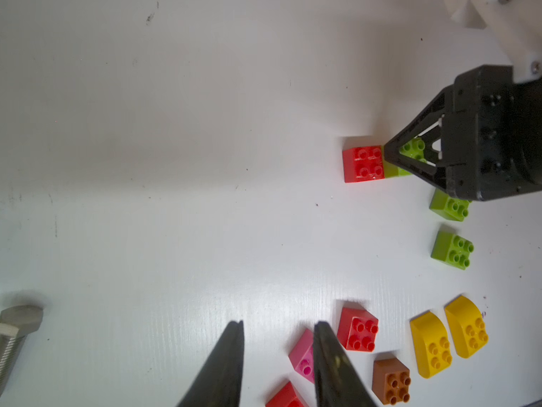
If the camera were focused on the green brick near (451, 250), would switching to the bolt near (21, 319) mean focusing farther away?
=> No.
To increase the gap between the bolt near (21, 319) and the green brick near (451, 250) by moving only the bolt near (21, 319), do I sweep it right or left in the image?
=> Left.
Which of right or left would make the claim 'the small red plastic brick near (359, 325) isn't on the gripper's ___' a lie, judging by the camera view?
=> Right.
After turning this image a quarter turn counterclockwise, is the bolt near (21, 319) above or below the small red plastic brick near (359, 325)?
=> Below.
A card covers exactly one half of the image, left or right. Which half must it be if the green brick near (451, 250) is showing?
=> Left.
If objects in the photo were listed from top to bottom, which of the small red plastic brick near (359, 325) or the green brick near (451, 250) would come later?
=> The small red plastic brick.
